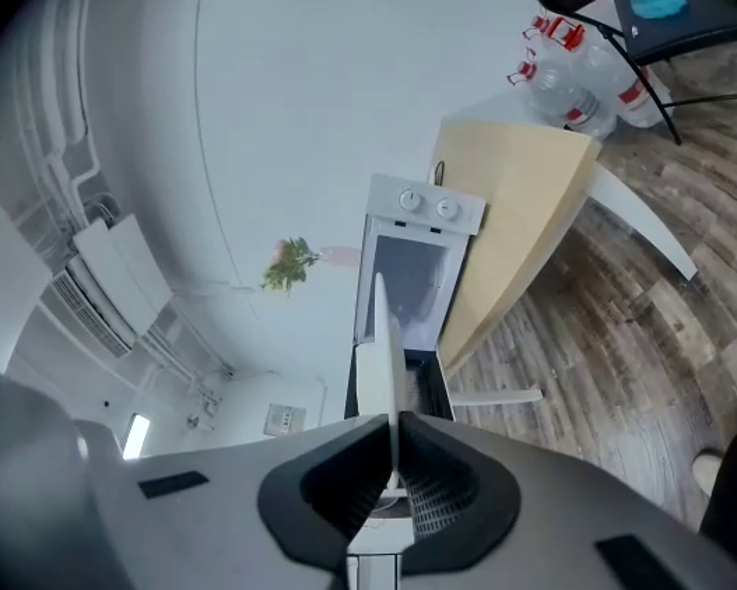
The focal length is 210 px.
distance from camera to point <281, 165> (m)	1.07
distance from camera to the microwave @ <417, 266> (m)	0.49
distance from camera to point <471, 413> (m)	1.40
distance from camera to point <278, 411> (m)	2.85
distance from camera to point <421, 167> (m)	0.99
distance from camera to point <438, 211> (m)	0.38
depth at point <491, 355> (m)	1.31
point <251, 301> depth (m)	1.93
